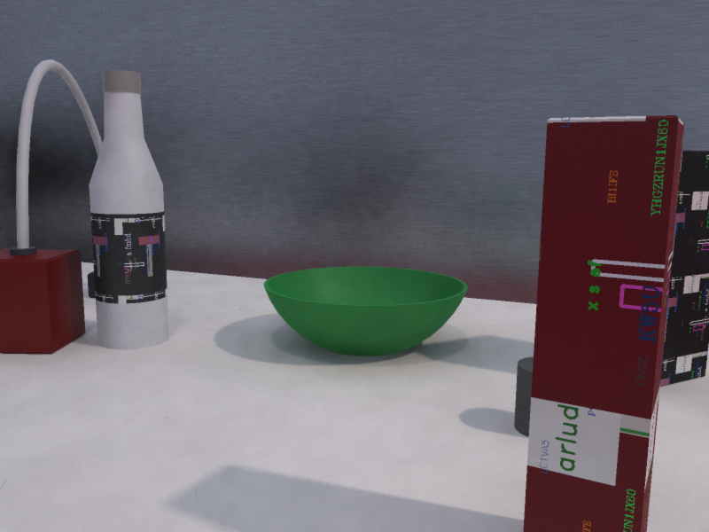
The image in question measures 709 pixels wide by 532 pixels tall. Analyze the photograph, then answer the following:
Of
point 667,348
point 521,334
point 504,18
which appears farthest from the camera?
point 504,18

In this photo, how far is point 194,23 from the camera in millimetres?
1013

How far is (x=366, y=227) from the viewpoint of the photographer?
3.119 ft

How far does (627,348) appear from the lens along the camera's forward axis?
0.722ft

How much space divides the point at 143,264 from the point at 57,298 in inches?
2.96

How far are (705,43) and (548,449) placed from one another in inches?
27.46

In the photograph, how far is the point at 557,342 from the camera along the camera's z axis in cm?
23.1

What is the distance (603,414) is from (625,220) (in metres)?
0.069

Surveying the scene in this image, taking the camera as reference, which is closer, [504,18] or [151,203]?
[151,203]

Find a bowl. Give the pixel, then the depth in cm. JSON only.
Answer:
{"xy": [365, 321], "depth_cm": 48.4}

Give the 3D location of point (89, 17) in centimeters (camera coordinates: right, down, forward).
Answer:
(-45.3, -42.5, 109.1)

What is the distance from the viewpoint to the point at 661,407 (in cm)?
42.7

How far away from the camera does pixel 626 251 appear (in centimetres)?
21.6

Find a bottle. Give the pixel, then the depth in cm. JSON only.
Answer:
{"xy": [128, 225], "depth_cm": 52.7}

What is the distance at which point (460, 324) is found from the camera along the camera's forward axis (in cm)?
64.0

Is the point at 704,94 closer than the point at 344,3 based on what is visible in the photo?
Yes

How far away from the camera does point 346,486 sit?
12.58 inches

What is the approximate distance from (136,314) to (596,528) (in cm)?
41.4

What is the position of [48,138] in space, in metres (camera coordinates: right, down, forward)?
(-0.559, -0.232, 1.167)
